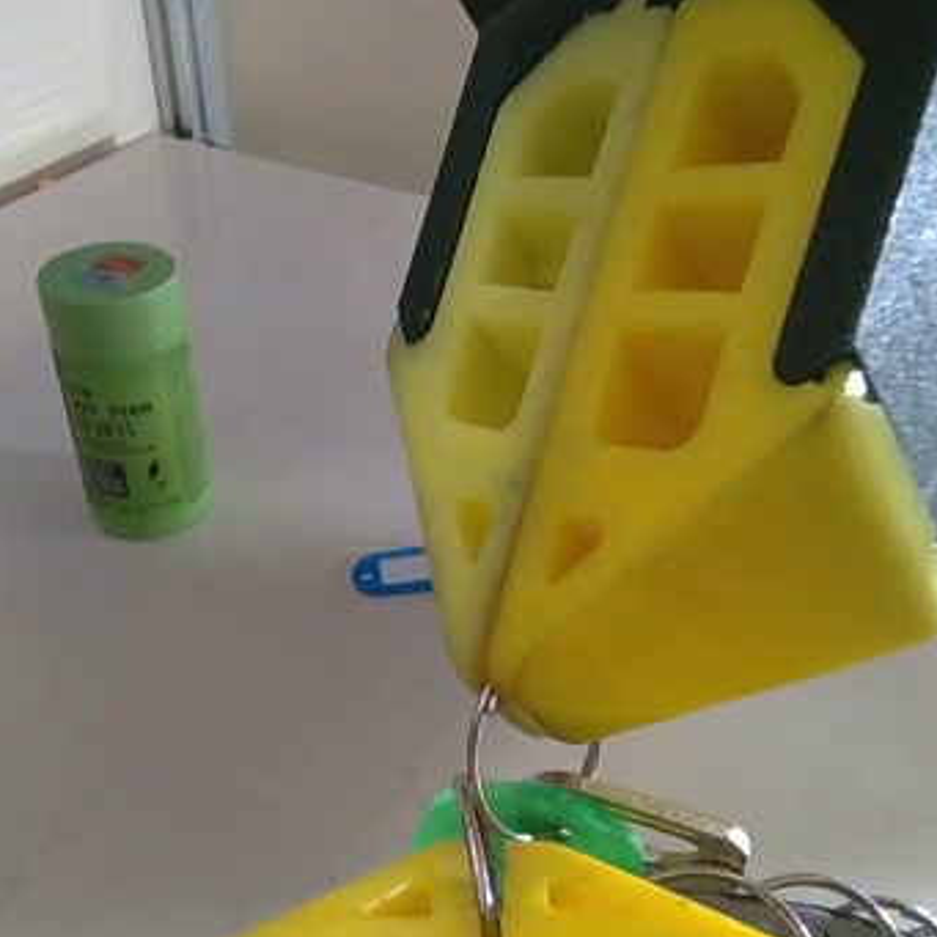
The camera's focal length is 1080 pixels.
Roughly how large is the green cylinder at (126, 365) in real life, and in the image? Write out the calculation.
Actual span ~ 11.3 cm
Endpoints: (100, 246), (164, 533)
Apparent span = sqrt((164 - 100)**2 + (533 - 246)**2) = 294 px
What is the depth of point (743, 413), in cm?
8.0
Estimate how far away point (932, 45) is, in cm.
7.7
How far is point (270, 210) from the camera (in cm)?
68.7
